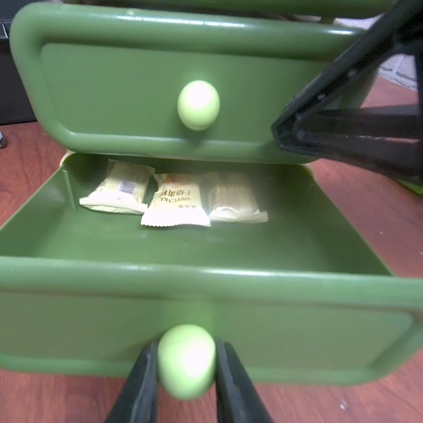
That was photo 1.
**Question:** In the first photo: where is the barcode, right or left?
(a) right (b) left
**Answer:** b

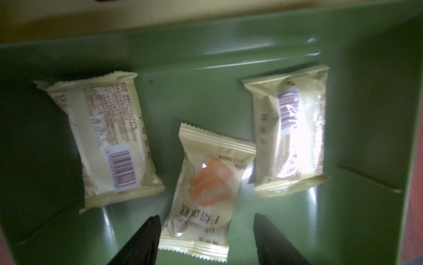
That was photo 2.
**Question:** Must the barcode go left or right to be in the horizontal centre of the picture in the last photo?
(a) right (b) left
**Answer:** a

